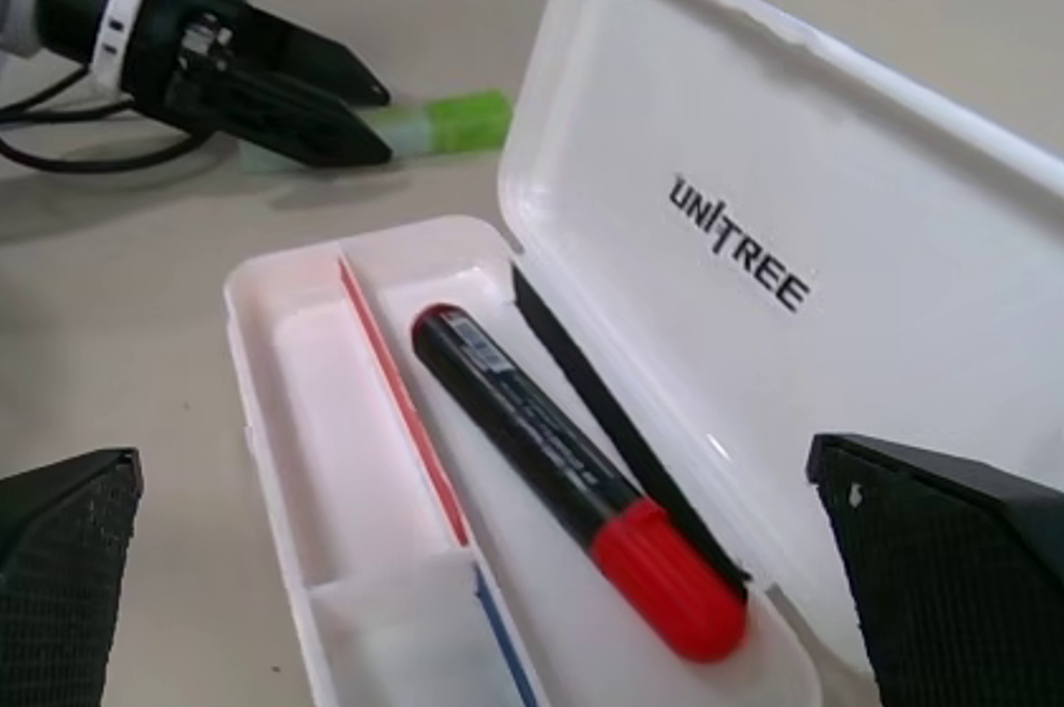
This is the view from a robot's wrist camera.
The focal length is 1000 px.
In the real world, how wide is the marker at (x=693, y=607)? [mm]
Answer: Approximately 16 millimeters.
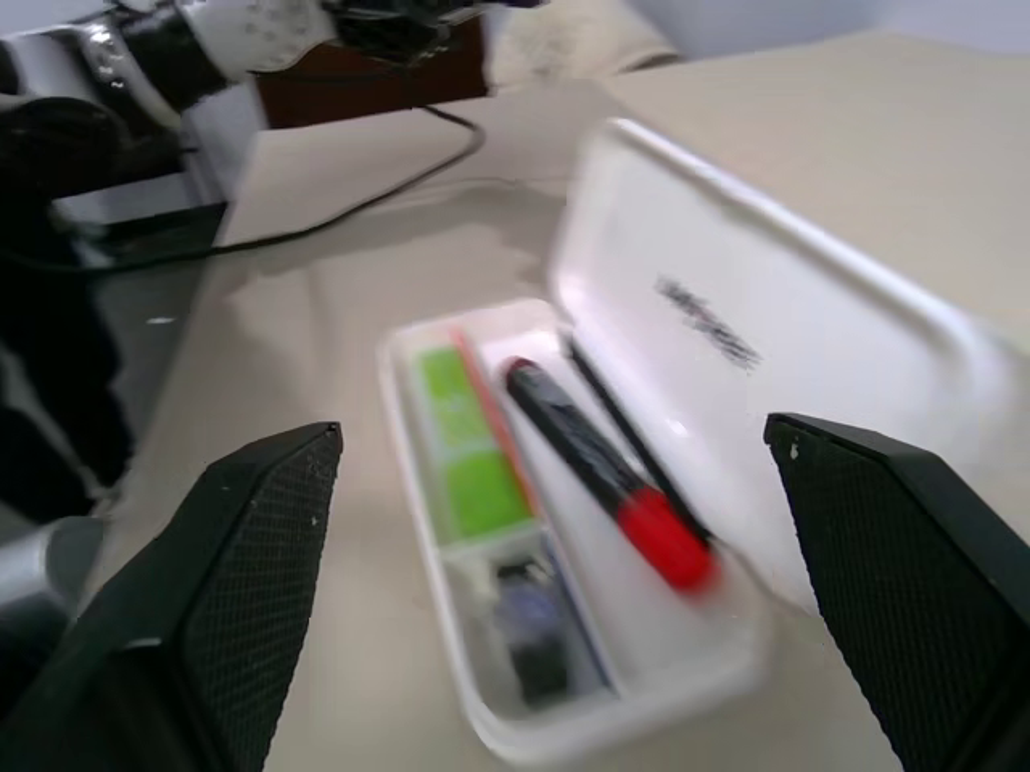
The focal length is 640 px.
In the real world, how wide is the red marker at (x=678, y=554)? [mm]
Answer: Approximately 15 millimeters.
